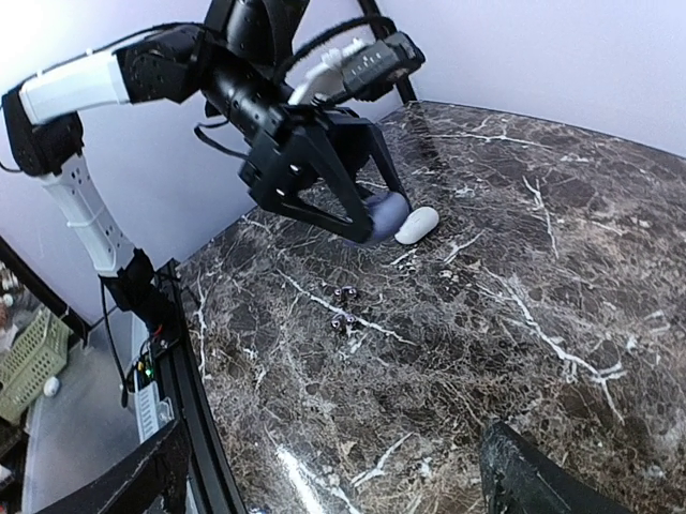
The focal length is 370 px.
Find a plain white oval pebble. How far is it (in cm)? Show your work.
Pixel: (422, 220)
Endpoints: (400, 242), (434, 209)
Size in pixels = sqrt((434 - 400)^2 + (242 - 209)^2) = 47 px
Real size: about 6.4 cm
Depth = focal length * real size / size in pixels = 370 * 6.4 / 47 = 50.4 cm
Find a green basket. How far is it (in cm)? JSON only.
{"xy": [36, 358], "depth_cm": 63.3}
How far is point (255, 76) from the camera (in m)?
0.263
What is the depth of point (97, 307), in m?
0.748
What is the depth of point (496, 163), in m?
0.523
